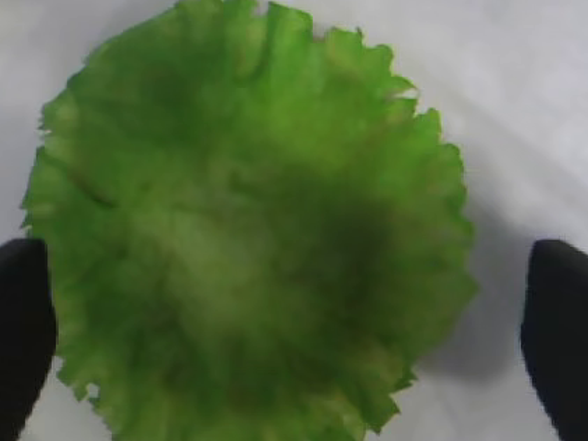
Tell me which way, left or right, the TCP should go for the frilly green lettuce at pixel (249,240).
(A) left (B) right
A
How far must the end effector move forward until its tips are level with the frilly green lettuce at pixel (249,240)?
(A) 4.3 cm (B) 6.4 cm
A
